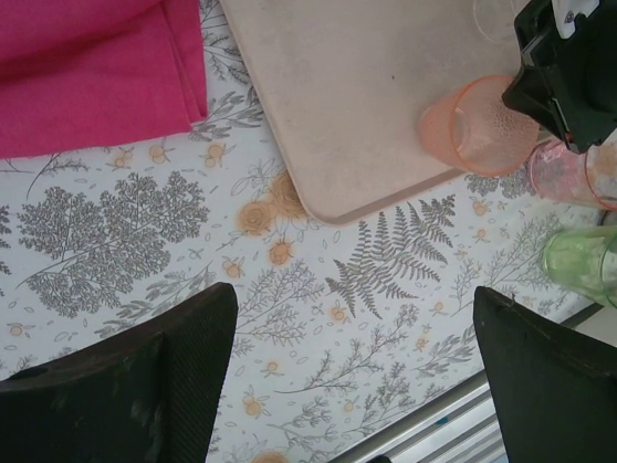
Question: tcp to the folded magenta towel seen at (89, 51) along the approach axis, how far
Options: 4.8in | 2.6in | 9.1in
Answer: 9.1in

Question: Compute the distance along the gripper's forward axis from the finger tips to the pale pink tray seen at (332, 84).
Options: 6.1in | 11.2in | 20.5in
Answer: 11.2in

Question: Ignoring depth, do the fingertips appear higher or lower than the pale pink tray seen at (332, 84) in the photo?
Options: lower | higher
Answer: lower

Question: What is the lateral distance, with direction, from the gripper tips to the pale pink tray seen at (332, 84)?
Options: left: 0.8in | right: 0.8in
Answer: left: 0.8in

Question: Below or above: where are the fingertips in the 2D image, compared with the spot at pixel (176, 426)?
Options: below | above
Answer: above

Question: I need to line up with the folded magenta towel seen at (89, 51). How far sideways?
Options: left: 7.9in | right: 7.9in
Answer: left: 7.9in

